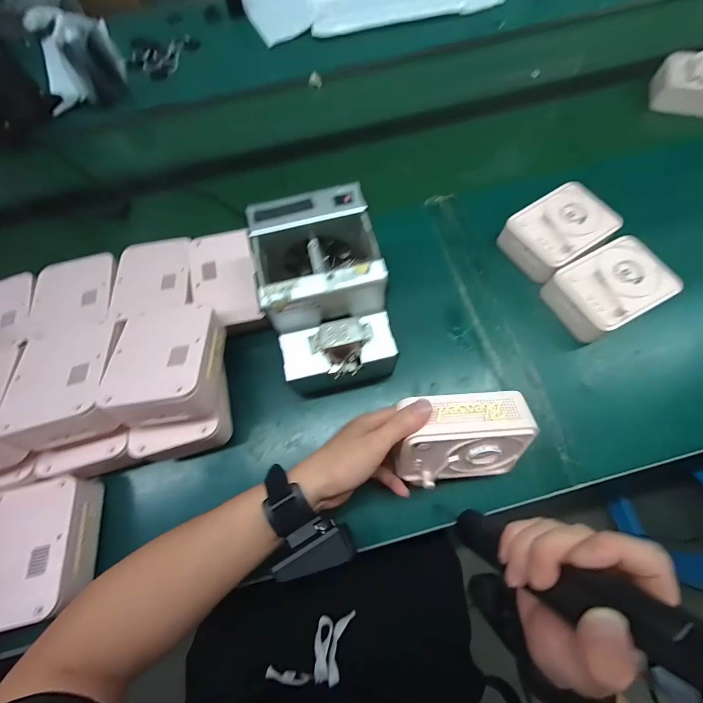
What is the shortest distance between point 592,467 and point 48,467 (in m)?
0.596

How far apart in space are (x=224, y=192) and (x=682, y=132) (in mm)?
803

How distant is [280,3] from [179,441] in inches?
37.96

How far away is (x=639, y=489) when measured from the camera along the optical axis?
0.904m

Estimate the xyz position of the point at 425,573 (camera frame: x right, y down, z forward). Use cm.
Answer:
(10.1, 30.0, 44.6)

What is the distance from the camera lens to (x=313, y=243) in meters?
0.345

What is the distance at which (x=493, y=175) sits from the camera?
0.773 metres

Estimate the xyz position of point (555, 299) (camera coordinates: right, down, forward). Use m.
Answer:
(0.270, -0.068, 0.436)

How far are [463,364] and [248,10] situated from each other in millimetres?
963

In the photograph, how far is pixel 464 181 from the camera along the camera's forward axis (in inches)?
31.36

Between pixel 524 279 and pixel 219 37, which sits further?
pixel 219 37

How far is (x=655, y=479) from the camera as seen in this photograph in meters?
0.884

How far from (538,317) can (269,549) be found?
1.395 feet

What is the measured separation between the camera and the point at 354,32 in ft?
2.369

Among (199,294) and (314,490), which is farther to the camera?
(199,294)

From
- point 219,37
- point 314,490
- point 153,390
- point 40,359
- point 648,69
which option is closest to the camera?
point 314,490

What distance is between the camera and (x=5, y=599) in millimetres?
313

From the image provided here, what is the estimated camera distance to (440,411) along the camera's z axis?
304 mm

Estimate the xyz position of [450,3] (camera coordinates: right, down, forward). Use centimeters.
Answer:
(21.6, -76.1, 72.0)

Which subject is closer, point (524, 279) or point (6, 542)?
point (6, 542)

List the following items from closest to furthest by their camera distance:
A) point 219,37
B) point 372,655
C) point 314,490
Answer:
point 314,490
point 372,655
point 219,37

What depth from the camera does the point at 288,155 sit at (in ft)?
2.323

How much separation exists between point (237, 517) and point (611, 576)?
269 mm
